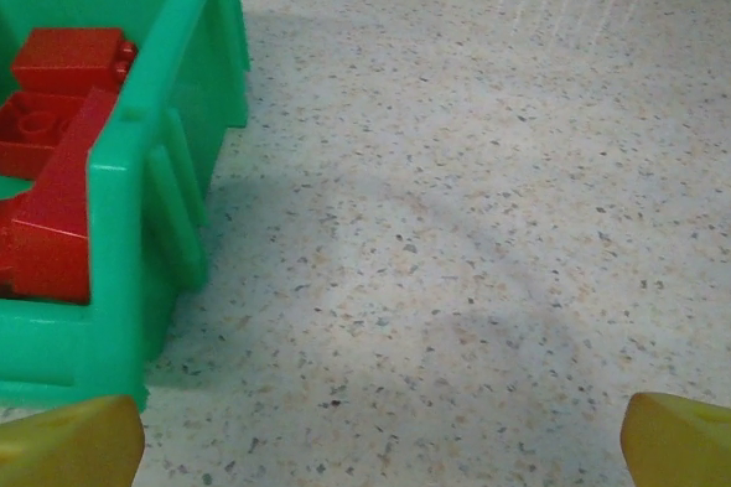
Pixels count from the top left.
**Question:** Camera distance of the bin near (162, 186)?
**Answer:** Looking through the camera, the bin near (162, 186) is about 12.8 cm away.

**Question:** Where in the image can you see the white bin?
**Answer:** I don't see a white bin.

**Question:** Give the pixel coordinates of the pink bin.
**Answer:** I don't see the pink bin anywhere in the frame.

